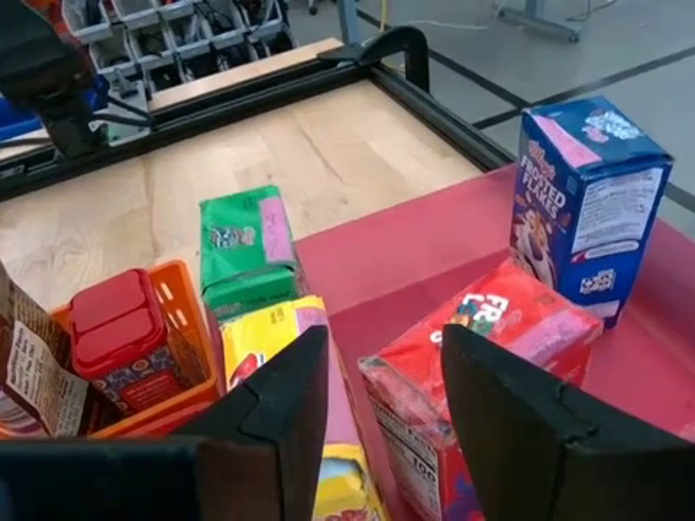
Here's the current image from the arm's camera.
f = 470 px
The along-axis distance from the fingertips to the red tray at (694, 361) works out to 126 mm.
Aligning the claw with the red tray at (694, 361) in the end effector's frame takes 185 mm right and 85 mm down.
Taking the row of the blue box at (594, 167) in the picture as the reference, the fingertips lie below it.
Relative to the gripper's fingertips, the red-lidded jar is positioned 112 mm left, 69 mm down and 105 mm forward.
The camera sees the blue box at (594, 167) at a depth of 207 mm.
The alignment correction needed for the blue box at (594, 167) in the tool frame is 103 mm right and 23 mm up.
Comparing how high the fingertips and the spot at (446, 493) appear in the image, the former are higher.
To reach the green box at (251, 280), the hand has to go left.
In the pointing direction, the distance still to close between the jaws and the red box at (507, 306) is 48 mm.
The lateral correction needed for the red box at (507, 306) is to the right.
